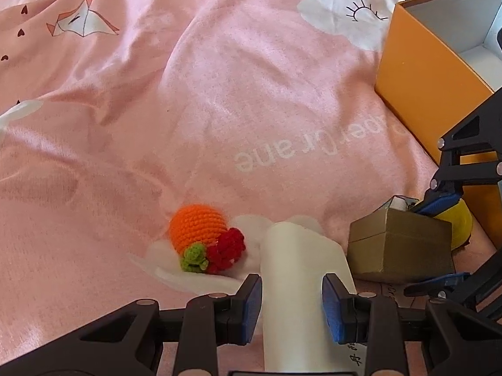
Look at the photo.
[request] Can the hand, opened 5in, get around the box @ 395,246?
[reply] Yep.
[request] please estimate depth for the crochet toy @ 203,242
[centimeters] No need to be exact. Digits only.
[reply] 20
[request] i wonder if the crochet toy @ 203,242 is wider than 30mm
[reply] Yep.
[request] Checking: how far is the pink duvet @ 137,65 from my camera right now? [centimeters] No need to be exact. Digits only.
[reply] 27
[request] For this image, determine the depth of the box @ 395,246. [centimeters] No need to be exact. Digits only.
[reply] 19
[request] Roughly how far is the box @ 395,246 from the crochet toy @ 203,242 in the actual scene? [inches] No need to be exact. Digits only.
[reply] 5
